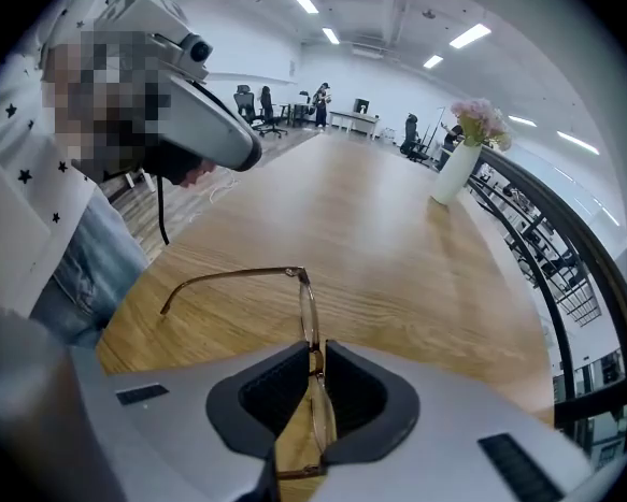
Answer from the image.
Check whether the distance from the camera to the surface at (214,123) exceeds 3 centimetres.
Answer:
Yes.
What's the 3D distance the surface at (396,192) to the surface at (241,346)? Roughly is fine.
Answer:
42 centimetres.
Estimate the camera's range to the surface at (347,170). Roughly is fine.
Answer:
40 centimetres.
